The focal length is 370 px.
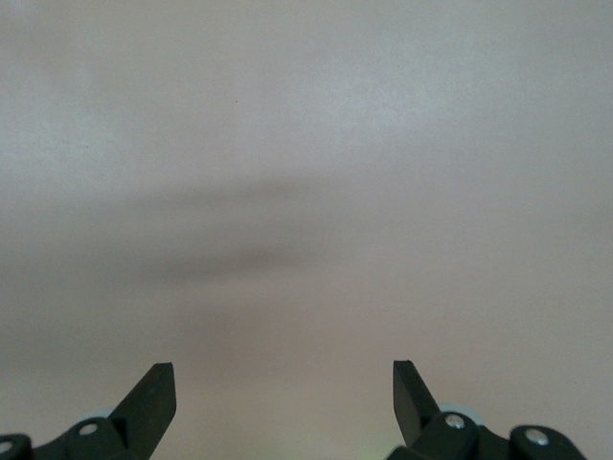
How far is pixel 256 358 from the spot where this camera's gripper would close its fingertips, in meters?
0.51

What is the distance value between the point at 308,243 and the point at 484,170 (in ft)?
0.94

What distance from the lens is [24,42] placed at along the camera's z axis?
0.52 metres

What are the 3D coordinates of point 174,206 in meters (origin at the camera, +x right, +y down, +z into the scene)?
(-0.209, -0.039, 0.577)

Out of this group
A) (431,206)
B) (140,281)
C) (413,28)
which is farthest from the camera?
(140,281)

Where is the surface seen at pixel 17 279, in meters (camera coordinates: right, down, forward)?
(-0.483, 0.079, 0.609)

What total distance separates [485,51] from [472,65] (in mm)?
24

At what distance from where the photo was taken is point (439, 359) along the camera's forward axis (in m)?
0.63

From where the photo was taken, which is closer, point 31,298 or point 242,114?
point 242,114

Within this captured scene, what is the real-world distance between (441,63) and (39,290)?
28.52 inches

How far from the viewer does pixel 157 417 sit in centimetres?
13.3

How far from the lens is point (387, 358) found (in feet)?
2.08

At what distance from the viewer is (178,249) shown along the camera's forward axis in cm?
59.4

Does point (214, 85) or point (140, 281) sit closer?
point (214, 85)

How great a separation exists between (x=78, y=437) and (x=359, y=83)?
1.709 feet

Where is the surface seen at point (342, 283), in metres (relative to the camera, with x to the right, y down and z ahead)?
(0.054, 0.084, 0.604)

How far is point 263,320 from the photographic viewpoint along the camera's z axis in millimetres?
621

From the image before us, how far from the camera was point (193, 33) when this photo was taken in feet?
1.69

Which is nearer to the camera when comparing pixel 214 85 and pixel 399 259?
pixel 214 85

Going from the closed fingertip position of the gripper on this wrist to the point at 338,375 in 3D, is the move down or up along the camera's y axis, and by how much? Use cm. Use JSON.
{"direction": "down", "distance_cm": 19.0}

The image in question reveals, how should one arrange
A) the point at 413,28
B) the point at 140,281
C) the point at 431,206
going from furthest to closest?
1. the point at 140,281
2. the point at 431,206
3. the point at 413,28

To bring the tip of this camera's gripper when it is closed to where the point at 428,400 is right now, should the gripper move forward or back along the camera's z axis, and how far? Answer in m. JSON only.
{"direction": "back", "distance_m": 0.046}

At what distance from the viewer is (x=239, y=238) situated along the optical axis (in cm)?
58.8

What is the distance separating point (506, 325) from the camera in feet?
2.01

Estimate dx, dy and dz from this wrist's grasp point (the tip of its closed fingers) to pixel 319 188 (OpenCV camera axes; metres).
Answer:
(0.027, -0.126, 0.403)

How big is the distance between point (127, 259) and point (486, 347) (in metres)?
0.61

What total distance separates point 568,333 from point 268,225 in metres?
0.53
